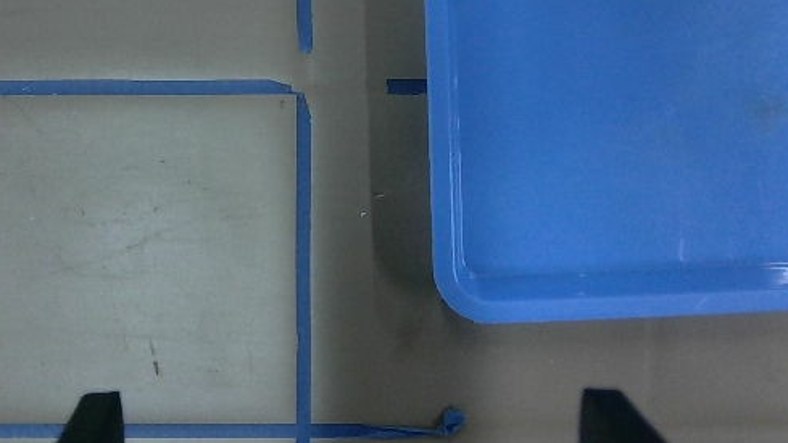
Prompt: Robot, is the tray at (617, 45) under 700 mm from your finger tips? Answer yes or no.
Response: Yes

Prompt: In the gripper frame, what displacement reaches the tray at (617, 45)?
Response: 201 mm to the right, 75 mm up, 356 mm forward

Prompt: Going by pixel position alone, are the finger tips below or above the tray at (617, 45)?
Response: Below

